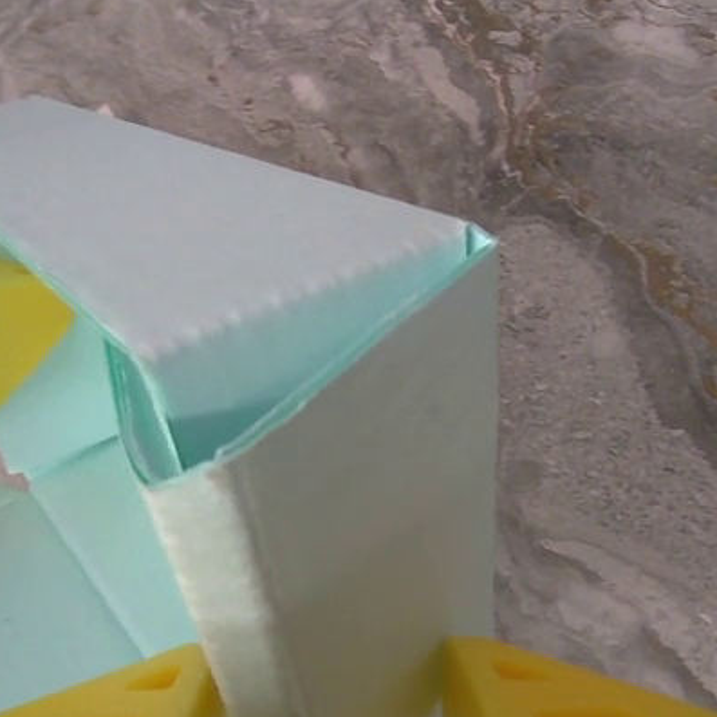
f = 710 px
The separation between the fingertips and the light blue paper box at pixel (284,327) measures 5cm.
